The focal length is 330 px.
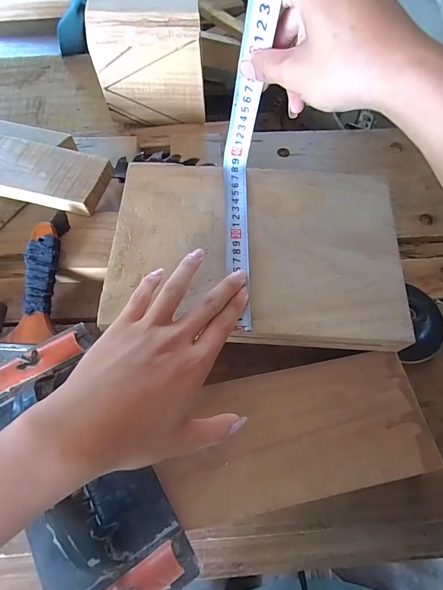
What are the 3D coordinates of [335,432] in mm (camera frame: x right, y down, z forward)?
(98, 117, 284)

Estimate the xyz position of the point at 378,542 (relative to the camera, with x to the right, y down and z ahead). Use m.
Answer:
(0.141, 0.223, 0.297)

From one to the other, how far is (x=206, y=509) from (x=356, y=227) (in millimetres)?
284

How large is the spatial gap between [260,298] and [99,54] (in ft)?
1.266

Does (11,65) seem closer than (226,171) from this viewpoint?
No

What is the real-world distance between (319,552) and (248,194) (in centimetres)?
34.2

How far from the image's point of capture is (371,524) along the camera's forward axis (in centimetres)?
29.9

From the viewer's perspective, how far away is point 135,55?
1.383 feet

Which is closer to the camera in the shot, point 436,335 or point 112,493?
point 112,493

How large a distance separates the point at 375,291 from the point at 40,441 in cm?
28.1

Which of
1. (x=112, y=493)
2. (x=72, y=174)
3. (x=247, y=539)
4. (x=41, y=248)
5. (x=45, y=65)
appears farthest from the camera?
(x=45, y=65)

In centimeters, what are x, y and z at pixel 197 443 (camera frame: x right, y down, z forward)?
(-1.7, 10.4, 23.1)

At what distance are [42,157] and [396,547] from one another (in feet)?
1.757

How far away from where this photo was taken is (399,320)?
29.1cm

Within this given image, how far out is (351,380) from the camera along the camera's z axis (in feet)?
0.990

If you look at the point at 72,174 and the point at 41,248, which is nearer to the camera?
the point at 41,248

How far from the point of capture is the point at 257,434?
0.283m

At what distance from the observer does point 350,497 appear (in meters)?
0.299

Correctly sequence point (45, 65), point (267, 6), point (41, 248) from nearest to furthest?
point (267, 6) → point (41, 248) → point (45, 65)

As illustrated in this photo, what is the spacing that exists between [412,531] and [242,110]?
0.410 metres

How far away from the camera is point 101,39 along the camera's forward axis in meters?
0.407

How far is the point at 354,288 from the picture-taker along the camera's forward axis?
0.304 meters

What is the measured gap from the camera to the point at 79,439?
18.3 cm
